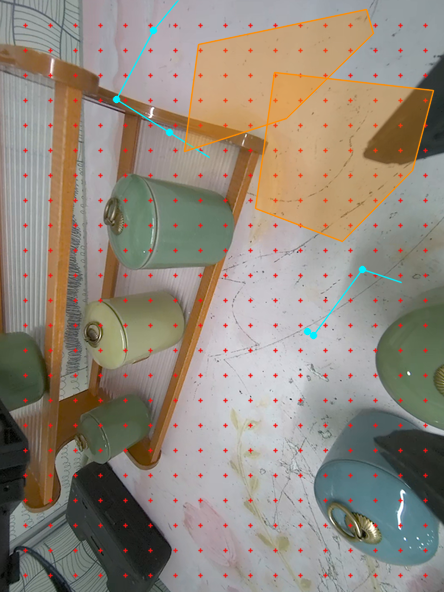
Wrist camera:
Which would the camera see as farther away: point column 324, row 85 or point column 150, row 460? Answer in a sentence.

I think point column 150, row 460.

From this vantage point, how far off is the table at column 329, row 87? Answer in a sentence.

The depth is 9.1 in.

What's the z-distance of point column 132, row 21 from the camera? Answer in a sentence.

It's roughly 13.5 in from the lens.

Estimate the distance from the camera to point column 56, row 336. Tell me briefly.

9.9 in.

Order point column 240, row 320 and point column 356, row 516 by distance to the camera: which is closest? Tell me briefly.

Closer: point column 356, row 516

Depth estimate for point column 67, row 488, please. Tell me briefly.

26.7 in or so.

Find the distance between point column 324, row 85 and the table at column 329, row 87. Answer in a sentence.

They're about 0.2 in apart.

